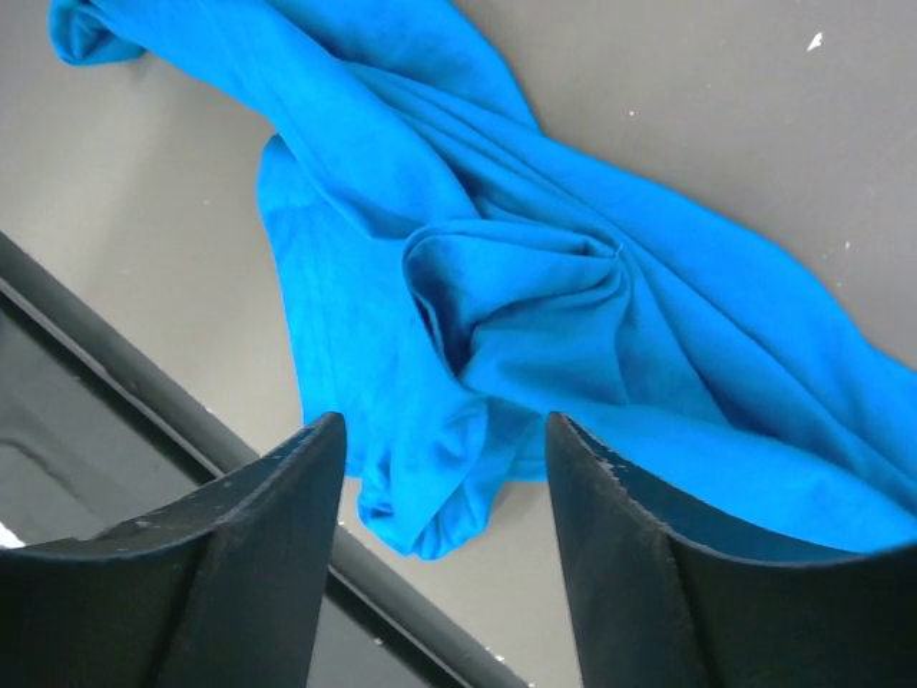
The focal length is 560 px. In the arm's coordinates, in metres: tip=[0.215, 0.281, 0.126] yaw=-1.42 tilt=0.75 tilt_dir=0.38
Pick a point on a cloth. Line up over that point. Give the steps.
Cloth: pixel (482, 278)
Spot straight below the gripper: (477, 383)
Error right in the image ≈ -0.002 m
Error up in the image ≈ 0.037 m
Image right, in the arm's axes = (cos(yaw), sin(yaw)) = (cos(-1.42), sin(-1.42)) = (0.150, -0.989)
Image up, in the arm's axes = (-sin(yaw), cos(yaw)) = (0.989, 0.150)
Move = error right × image right + error up × image up = -0.002 × (0.150, -0.989) + 0.037 × (0.989, 0.150) = (0.036, 0.008) m
Target = tip + move = (0.215, 0.281) + (0.036, 0.008) = (0.251, 0.289) m
Length of the move = √(0.036² + 0.008²) = 0.037 m
Lined up already (within 0.02 m)? 0.037 ≥ 0.02, so no
